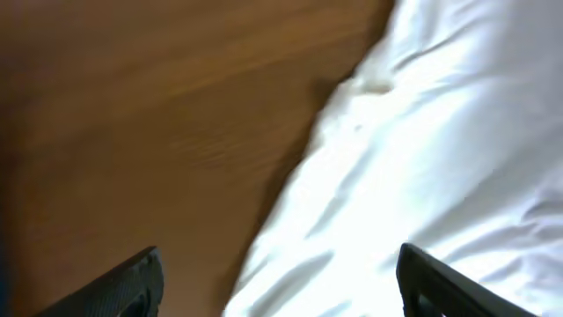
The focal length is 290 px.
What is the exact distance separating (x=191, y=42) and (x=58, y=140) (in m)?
0.146

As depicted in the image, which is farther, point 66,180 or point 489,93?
point 489,93

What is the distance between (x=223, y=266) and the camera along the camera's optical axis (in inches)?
10.07

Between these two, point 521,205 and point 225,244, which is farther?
point 521,205

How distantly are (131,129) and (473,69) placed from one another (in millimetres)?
342

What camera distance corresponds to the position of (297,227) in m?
0.264

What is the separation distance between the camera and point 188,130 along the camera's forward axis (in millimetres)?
261

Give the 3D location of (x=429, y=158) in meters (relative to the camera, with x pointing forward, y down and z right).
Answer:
(0.281, 0.000, 0.145)

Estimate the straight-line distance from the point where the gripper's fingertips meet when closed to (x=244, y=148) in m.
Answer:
0.178

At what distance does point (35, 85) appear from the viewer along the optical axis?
0.822 ft

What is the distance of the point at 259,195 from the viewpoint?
0.863ft

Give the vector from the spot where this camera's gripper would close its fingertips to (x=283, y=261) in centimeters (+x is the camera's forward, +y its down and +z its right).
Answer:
(16.5, 5.9, 0.2)

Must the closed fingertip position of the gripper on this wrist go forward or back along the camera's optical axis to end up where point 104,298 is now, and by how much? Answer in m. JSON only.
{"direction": "back", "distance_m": 0.030}

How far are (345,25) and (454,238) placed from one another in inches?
9.24

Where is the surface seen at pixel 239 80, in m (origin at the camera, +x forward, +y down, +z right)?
(0.268, -0.074, -0.040)

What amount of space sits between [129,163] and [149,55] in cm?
10.0

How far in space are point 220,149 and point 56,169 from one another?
5.62 inches

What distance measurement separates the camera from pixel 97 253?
0.246 metres

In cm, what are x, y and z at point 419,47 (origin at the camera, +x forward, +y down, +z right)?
(28.6, -11.3, 13.8)

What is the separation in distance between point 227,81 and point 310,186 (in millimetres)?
125

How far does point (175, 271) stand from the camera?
0.252 metres

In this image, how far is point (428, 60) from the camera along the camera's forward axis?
287mm

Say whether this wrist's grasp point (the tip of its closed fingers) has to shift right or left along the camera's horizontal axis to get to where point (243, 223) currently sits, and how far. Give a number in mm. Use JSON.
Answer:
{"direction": "left", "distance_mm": 35}

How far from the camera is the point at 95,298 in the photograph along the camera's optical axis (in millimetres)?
63

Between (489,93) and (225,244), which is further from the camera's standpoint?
(489,93)
